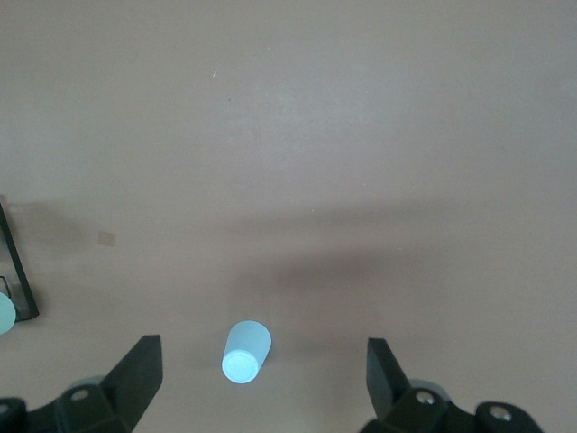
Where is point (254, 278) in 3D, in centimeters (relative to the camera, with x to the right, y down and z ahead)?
(-6.1, 10.1, 58.7)

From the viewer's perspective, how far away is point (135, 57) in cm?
53.7

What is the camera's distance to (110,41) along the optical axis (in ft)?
1.753

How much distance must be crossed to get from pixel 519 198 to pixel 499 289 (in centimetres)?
15.1

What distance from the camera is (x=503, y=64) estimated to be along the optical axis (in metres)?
0.507

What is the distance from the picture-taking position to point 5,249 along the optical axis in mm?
605

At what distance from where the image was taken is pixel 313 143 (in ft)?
1.782

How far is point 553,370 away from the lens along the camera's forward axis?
0.584 metres

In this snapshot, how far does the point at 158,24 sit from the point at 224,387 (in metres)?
0.614

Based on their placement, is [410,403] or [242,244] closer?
[410,403]

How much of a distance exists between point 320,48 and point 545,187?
15.97 inches

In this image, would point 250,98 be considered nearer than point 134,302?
Yes

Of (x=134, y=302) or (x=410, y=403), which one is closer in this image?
(x=410, y=403)

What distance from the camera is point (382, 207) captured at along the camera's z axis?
55.4 cm

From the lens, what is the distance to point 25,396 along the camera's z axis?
2.154ft

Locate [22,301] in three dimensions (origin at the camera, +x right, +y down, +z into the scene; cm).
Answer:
(-48.0, 15.0, 61.8)

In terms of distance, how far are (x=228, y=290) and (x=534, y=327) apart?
1.685 feet

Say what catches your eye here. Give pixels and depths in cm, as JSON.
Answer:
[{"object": "light blue cup", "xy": [245, 353], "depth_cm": 52.5}]
